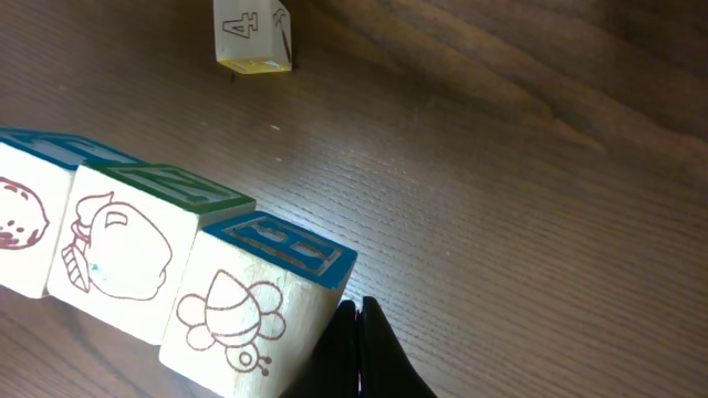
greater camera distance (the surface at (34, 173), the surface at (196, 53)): surface at (196, 53)
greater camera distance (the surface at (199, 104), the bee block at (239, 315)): surface at (199, 104)
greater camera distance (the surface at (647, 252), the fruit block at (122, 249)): surface at (647, 252)
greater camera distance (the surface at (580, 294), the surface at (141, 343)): surface at (141, 343)
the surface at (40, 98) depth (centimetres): 22
